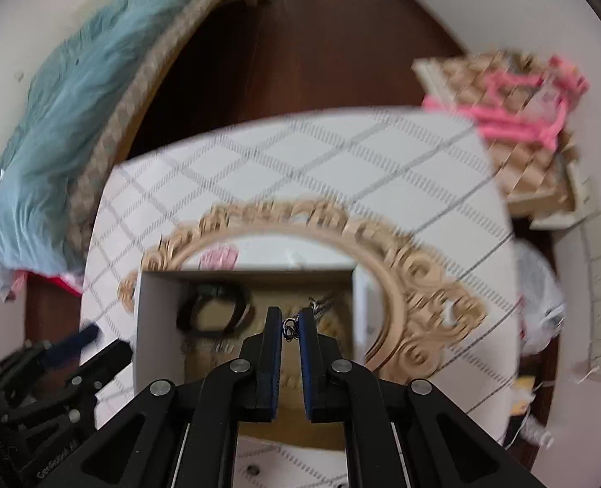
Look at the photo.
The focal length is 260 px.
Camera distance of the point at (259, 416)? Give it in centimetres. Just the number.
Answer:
6.4
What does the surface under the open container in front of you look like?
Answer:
It is a white surface with a pattern of crossing dark lines that form diamonds.
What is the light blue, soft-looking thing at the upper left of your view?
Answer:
A piece of light blue fabric or bedding
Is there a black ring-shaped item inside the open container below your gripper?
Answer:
Yes, a black ring-shaped item is inside it.
